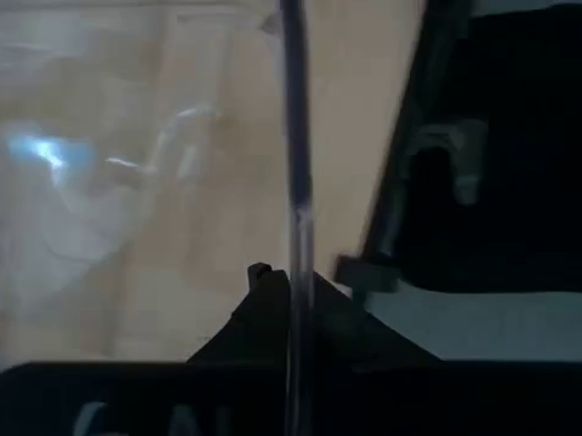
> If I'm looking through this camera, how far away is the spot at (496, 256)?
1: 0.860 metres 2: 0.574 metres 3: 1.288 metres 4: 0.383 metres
4: 0.383 metres
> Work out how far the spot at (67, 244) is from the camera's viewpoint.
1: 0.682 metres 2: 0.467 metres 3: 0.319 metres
3: 0.319 metres
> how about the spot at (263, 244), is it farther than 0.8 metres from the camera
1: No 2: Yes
1: No
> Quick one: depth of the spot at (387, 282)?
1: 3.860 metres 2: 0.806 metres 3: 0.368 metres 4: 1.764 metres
3: 0.368 metres
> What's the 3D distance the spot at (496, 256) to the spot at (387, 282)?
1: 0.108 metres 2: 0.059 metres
1: 0.108 metres
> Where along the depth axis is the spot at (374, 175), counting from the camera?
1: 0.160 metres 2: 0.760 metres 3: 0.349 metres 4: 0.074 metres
3: 0.349 metres
